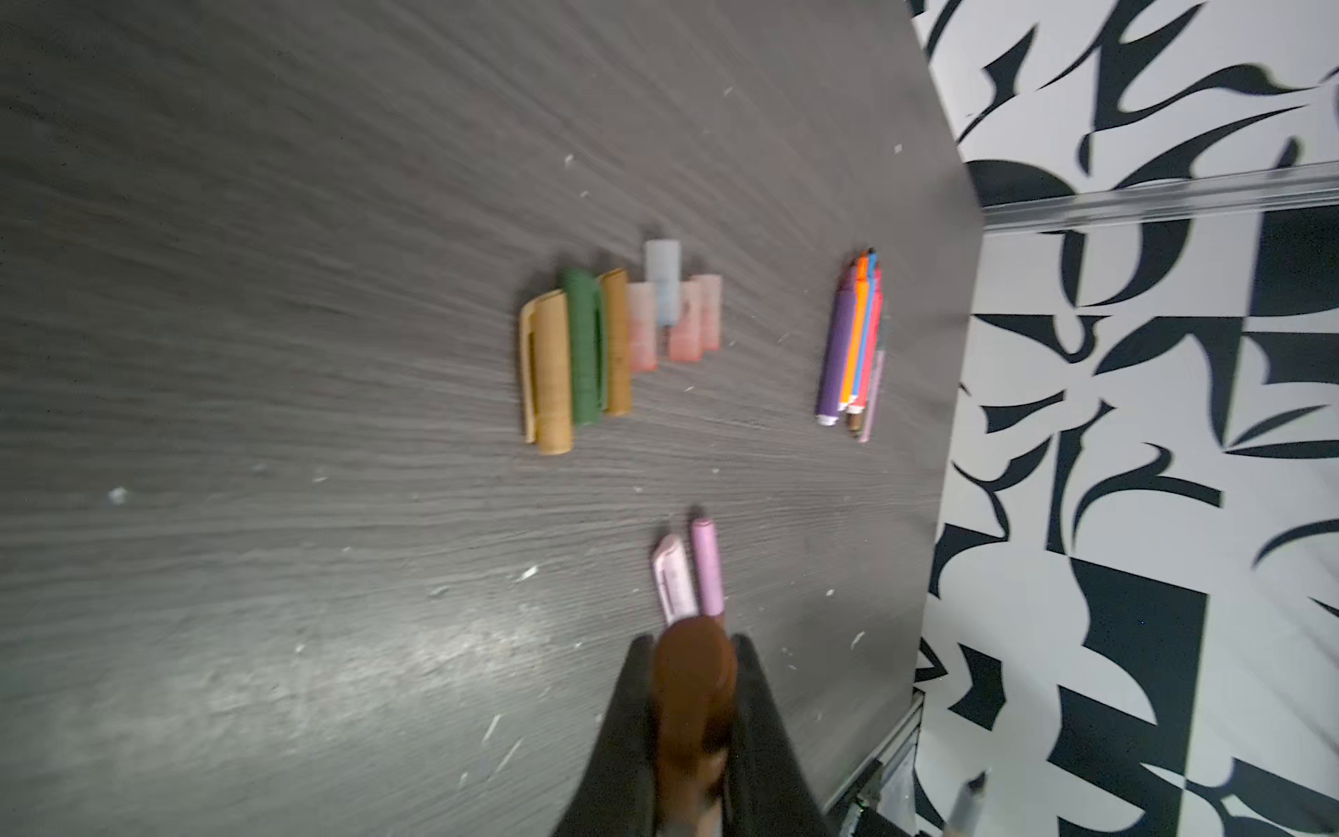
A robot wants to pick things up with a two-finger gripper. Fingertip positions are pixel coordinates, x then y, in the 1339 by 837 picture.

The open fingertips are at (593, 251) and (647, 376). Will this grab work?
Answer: Yes

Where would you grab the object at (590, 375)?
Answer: [[601, 241], [639, 390]]

